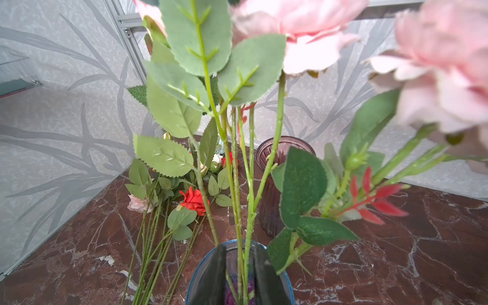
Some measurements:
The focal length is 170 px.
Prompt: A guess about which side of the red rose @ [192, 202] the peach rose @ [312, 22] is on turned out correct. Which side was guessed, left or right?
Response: right

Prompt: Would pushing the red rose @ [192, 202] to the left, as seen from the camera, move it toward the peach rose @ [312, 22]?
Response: no

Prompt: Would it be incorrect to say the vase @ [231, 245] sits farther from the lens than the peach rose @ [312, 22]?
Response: no

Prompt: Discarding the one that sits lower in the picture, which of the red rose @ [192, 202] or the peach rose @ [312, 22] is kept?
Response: the peach rose

